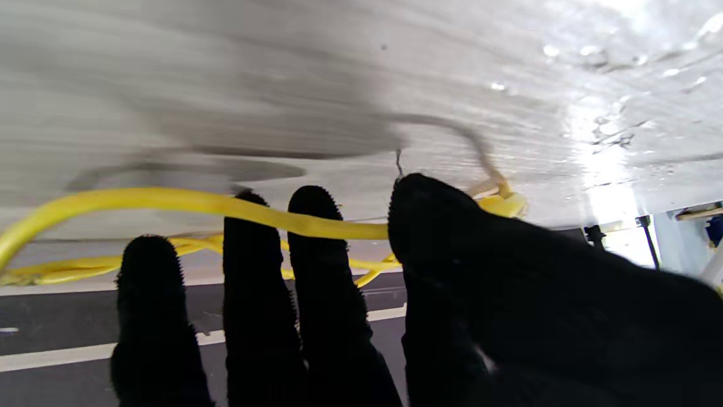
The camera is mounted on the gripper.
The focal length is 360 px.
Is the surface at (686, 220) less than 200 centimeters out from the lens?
yes
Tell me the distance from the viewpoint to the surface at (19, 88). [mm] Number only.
56
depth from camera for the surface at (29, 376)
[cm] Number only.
30.6
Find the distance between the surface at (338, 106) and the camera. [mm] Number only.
78
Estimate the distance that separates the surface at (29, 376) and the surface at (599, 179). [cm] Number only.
47.3
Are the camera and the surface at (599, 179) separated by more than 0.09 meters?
yes
